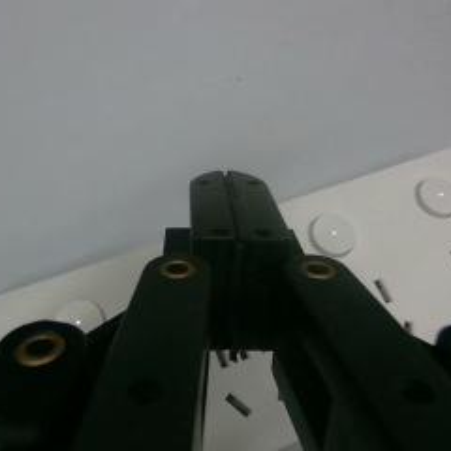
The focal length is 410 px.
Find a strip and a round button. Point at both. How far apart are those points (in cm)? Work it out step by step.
Strip: at (361, 254), depth ≈ 13.2 cm
Round button: at (331, 230), depth ≈ 13.3 cm
Offset in the image plane ≈ 1.2 cm
Depth offset = 13.3 - 13.2 = 0.1 cm
Straight-line distance = √(offset in the image plane² + depth offset²) = √(1.2² + 0.1²) = 1.2 cm
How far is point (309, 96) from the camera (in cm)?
20.1
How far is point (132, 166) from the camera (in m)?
0.180
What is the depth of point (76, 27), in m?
0.213
